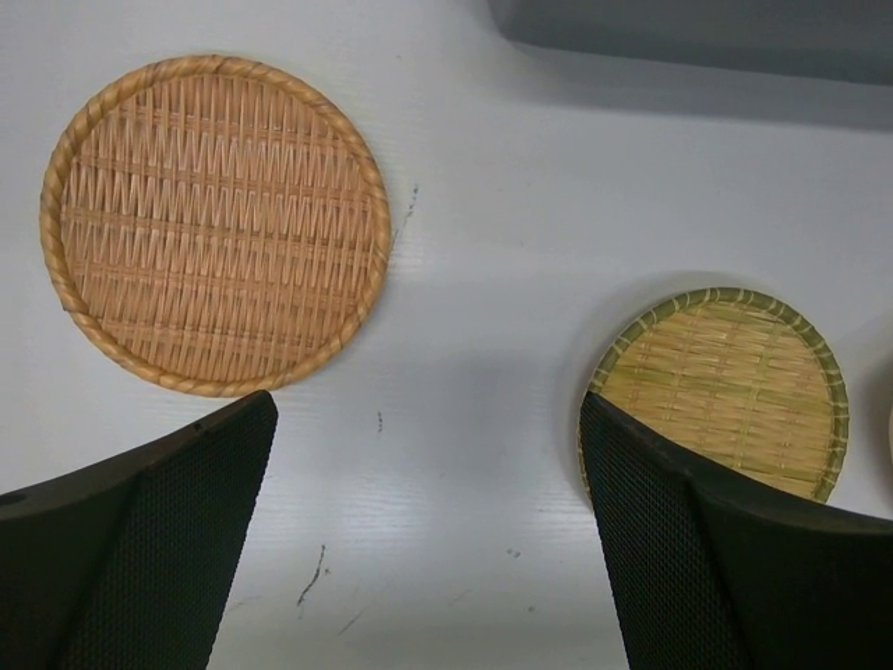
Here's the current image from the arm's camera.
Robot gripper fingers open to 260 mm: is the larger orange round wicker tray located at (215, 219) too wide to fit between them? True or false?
False.

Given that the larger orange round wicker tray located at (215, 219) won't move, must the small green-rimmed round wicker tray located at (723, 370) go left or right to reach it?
Left.

